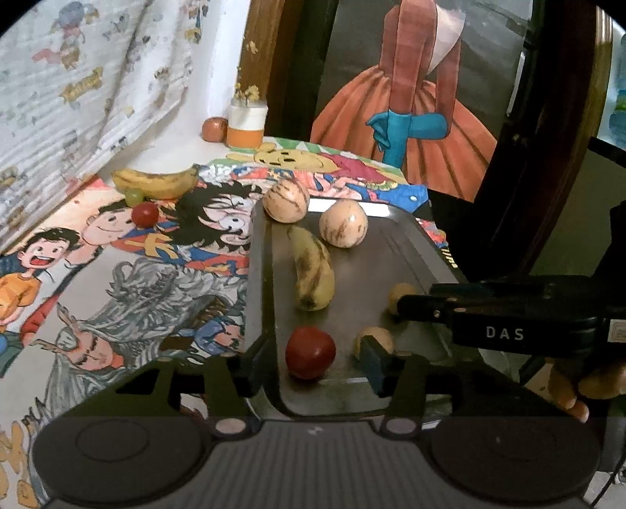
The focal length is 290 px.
**Question:** What's the camera depth reading for the surface at column 112, row 369 (mm)? Number only.
**Answer:** 140

**Question:** If I drew a straight line from the green grape at column 133, row 197 to the surface at column 369, row 258, how long would it be (mm)? Number only.
**Answer:** 287

**Question:** I want to know how far the cartoon-print cloth at column 117, row 274 is from the camera. I need it in mm. Number only.
**Answer:** 203

**Question:** What's the as-the-crow-flies distance from the surface at column 206, row 370 to the surface at column 138, row 313 (mm)? Number only.
**Answer:** 133

